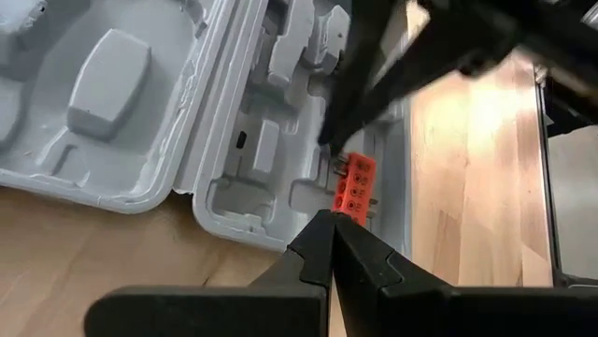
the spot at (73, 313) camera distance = 4.3 inches
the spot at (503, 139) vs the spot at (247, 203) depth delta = 6.9 inches
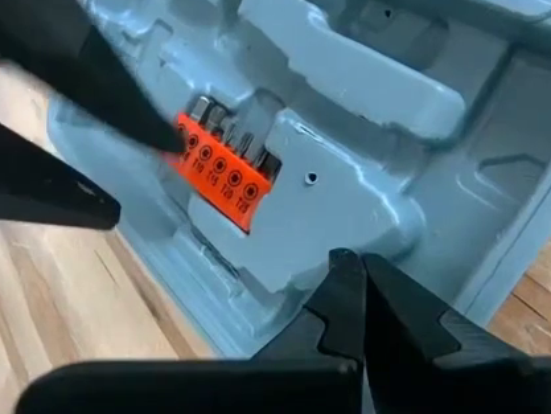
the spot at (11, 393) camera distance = 10.6 inches
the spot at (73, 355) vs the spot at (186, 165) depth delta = 3.2 inches
